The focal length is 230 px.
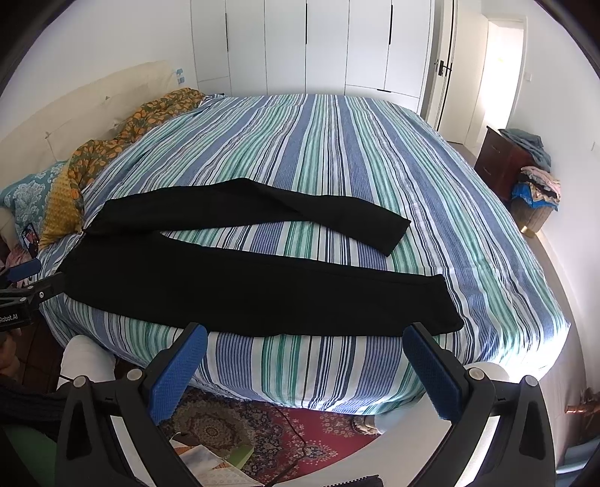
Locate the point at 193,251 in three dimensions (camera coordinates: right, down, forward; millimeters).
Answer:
(-221, -12, 433)

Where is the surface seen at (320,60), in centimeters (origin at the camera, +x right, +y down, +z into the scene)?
(17.1, -193.9, 166.6)

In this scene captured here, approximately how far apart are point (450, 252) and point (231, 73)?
2598 mm

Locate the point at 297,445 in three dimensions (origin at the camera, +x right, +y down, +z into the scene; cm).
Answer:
(-1.9, 59.9, 56.2)

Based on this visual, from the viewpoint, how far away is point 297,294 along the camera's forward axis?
0.358 meters

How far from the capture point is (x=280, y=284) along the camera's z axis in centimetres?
37.6

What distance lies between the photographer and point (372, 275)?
39.2 centimetres

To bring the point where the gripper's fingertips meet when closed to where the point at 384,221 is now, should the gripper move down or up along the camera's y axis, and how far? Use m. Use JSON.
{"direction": "up", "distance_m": 0.116}

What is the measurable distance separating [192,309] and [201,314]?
0.068 ft

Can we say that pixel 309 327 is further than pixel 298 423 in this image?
No

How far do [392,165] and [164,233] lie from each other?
693 millimetres

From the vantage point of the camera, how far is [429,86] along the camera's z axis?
5.759 feet

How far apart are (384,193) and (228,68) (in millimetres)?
2381

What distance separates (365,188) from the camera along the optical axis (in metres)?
0.583

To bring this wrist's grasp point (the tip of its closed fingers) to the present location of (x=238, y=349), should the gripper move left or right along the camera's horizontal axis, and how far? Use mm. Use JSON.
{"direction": "left", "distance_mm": 92}

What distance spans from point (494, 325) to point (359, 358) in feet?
0.895

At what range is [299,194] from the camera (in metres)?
0.533

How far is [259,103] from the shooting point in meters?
1.279

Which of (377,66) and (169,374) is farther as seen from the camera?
(377,66)

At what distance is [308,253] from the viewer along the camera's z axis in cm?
44.2

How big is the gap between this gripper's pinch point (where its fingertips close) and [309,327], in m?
0.193

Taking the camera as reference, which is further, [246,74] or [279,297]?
[246,74]

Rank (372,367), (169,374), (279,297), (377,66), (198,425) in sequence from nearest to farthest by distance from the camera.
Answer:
1. (169,374)
2. (372,367)
3. (279,297)
4. (198,425)
5. (377,66)

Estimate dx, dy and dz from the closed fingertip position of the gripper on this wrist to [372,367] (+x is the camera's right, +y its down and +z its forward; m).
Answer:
(0.097, 0.118, 0.162)

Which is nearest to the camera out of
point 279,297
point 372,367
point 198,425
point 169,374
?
point 169,374

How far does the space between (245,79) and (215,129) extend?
1.544 m

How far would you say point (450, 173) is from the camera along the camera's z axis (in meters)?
0.677
